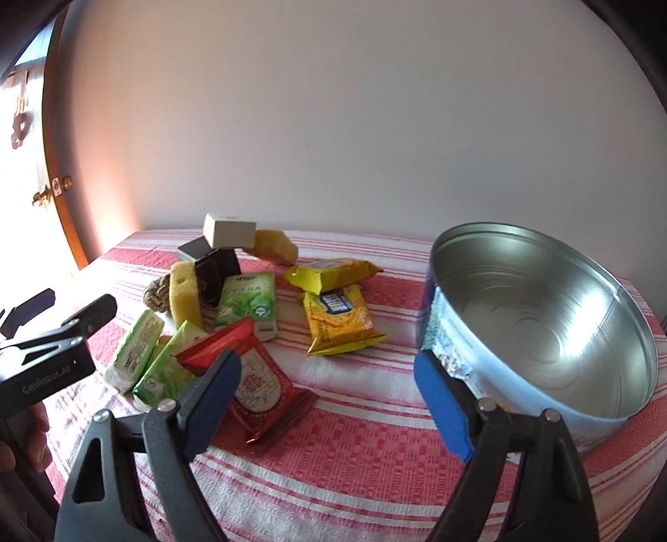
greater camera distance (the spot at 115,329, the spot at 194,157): the spot at 194,157
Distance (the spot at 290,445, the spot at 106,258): 0.585 m
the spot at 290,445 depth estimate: 0.135 m
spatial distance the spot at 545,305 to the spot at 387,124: 0.295 m
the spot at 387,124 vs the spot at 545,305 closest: the spot at 545,305
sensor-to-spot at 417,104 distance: 0.249 m
